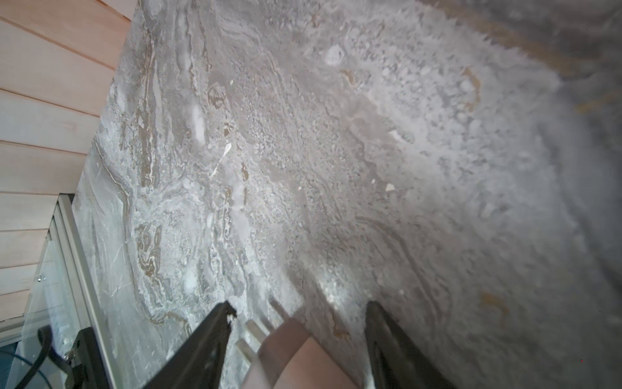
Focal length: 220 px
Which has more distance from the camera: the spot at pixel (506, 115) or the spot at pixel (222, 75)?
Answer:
the spot at pixel (222, 75)
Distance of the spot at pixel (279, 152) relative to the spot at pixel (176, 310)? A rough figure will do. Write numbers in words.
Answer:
one hundred forty-seven millimetres
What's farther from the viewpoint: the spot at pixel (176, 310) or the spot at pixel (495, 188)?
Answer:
the spot at pixel (176, 310)
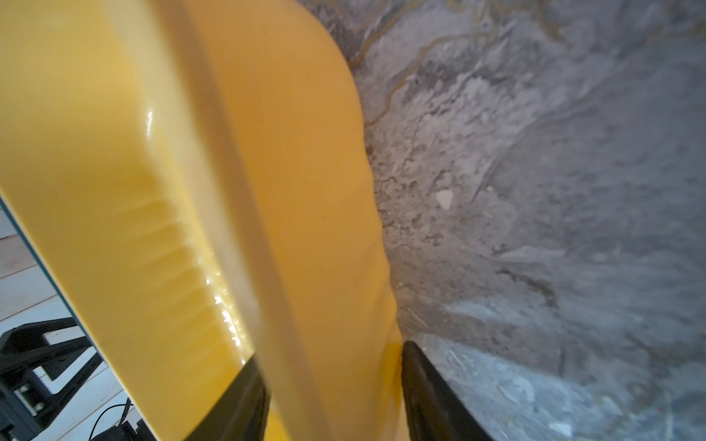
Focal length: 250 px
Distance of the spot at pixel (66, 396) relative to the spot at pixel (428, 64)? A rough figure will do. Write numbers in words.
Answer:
three hundred seventy-six millimetres
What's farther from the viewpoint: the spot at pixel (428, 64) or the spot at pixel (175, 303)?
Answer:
the spot at pixel (175, 303)
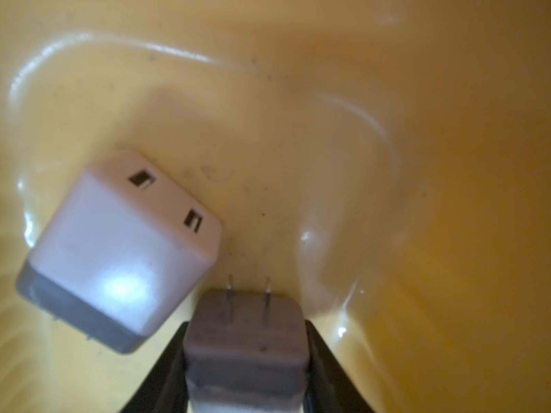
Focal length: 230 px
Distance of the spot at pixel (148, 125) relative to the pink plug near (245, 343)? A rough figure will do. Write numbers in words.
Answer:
seventy-two millimetres
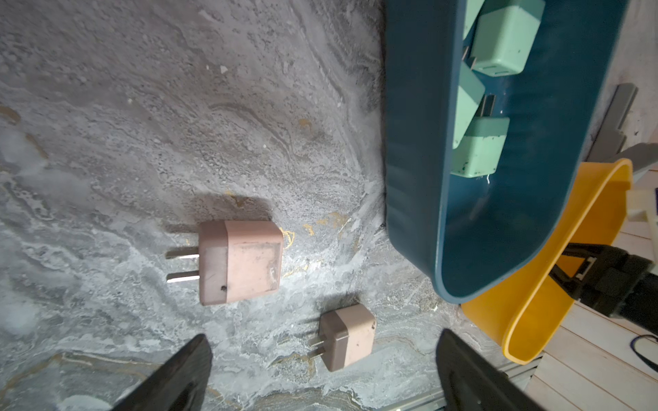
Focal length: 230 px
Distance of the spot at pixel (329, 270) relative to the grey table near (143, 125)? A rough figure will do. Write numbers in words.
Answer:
one hundred fifty millimetres
